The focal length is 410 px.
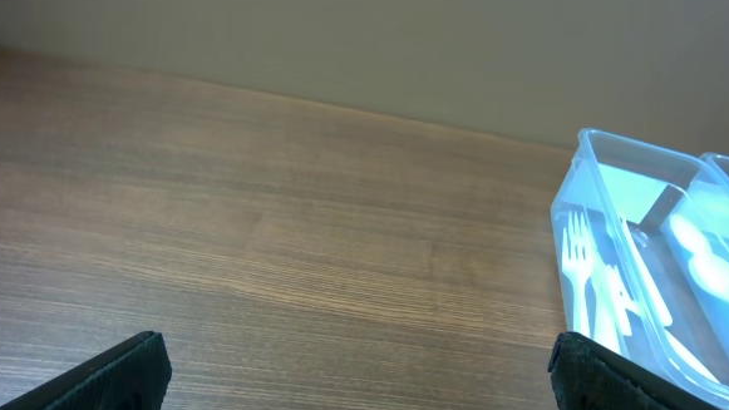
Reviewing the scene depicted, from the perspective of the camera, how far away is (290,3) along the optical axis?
1.761 feet

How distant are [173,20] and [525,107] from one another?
515 millimetres

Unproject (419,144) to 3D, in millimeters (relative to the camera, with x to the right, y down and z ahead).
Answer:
(73, -80, 542)

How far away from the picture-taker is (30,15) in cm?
56.7

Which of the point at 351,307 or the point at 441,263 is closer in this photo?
the point at 351,307

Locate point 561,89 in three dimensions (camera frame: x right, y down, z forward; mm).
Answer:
(282, -165, 581)

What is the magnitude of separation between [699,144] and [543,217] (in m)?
0.37

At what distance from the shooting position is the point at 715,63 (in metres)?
0.54

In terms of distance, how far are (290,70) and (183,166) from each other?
249mm

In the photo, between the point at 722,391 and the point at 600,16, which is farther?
the point at 600,16

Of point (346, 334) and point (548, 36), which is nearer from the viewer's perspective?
point (346, 334)

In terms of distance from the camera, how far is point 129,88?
532 millimetres

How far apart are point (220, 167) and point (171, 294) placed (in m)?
0.17

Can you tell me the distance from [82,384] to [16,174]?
0.40 metres

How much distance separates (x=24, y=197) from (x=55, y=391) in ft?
1.21

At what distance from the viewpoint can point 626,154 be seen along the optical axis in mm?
432

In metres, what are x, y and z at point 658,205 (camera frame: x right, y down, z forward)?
(0.330, 0.000, 0.455)

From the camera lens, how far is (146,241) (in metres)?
0.32

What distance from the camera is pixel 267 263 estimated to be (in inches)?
12.93

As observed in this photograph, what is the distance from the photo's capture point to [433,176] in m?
0.48

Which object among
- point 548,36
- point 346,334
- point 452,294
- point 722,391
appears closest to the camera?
point 722,391

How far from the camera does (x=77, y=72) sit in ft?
1.79

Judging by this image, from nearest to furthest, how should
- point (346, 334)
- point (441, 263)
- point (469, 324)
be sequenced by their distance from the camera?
point (346, 334), point (469, 324), point (441, 263)
